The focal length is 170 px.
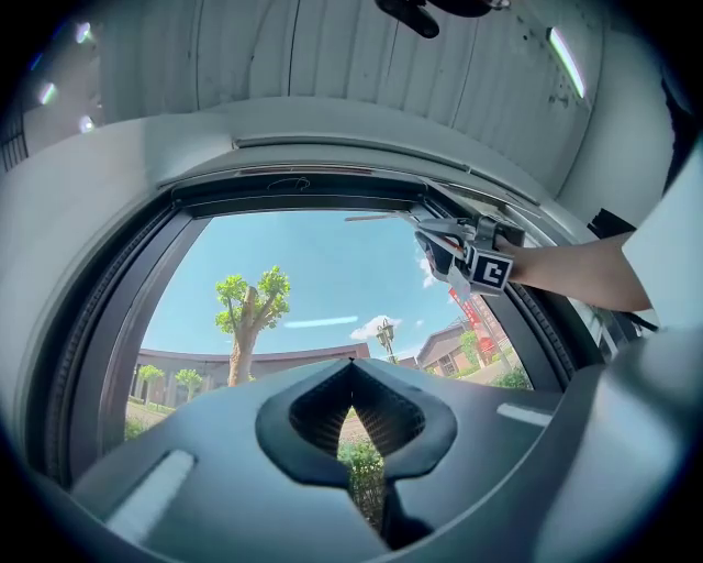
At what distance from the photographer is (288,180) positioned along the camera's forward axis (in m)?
0.374

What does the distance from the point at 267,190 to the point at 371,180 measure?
0.284 metres

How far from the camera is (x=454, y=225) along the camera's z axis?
9.88 inches

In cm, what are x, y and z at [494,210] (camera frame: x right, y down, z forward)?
(164.2, -77.7, 148.4)

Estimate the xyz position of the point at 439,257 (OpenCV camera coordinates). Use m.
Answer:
(0.153, -0.035, 0.268)

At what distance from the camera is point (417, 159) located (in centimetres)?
95.9

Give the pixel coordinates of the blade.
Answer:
[385,217]

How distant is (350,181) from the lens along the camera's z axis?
41.8 centimetres

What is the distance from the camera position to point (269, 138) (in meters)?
0.736

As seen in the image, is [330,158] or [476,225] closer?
[476,225]

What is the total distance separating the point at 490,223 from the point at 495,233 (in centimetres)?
1.8

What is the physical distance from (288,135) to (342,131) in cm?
32.6

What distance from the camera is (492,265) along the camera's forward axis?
18.2 centimetres

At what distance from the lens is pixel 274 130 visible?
28.76 inches

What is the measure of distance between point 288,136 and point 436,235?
102.8cm

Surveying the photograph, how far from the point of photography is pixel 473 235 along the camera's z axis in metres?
0.230
